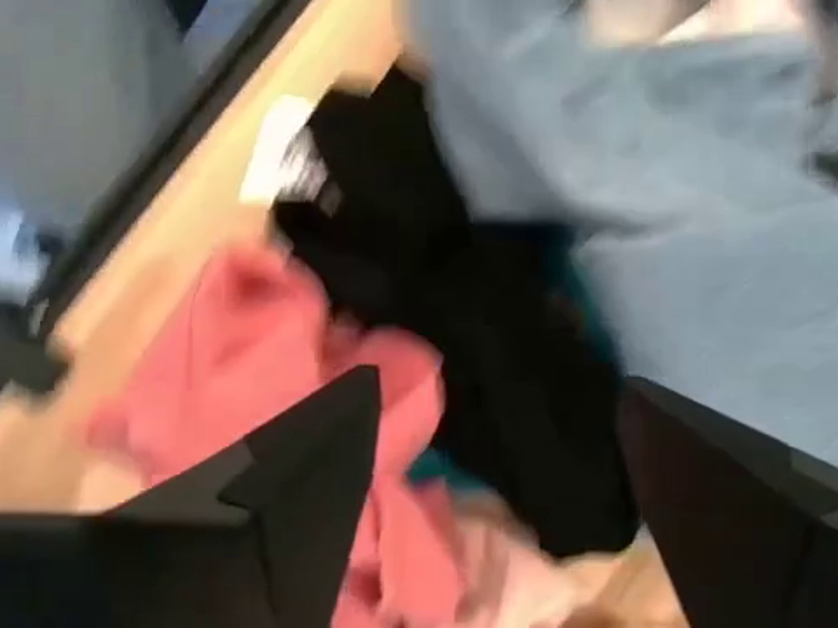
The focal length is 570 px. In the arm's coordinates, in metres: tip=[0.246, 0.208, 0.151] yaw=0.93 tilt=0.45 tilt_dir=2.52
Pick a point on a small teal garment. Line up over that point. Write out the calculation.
Small teal garment: pixel (432, 468)
Spot straight below the gripper: (475, 386)
Offset right in the picture: about -0.018 m
Offset up in the picture: about -0.037 m
Picture right, in the arm's axes = (cos(yaw), sin(yaw)) = (cos(0.93), sin(0.93)) = (0.598, 0.802)
Picture up, in the arm's axes = (-sin(yaw), cos(yaw)) = (-0.802, 0.598)
Move = offset right * picture right + offset up * picture up = -0.018 * (0.598, 0.802) + (-0.037) * (-0.802, 0.598) = (0.019, -0.037) m
Target = tip + move = (0.246, 0.208) + (0.019, -0.037) = (0.265, 0.171) m
Distance to move = sqrt(0.019^2 + (-0.037)^2) = 0.042 m
Lined up to begin with (within 0.02 m)? 0.042 >= 0.02, so no
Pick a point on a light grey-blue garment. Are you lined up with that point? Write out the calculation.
Light grey-blue garment: pixel (812, 314)
Spot straight below the gripper: (475, 386)
Offset right in the picture: about 0.114 m
Offset up in the picture: about 0.026 m
Picture right, in the arm's axes = (cos(yaw), sin(yaw)) = (cos(0.93), sin(0.93)) = (0.598, 0.802)
Picture up, in the arm's axes = (-sin(yaw), cos(yaw)) = (-0.802, 0.598)
Move = offset right * picture right + offset up * picture up = 0.114 * (0.598, 0.802) + 0.026 * (-0.802, 0.598) = (0.047, 0.107) m
Target = tip + move = (0.246, 0.208) + (0.047, 0.107) = (0.293, 0.315) m
Distance to move = sqrt(0.047^2 + 0.107^2) = 0.117 m
Lined up (within 0.02 m)? 0.117 >= 0.02, so no
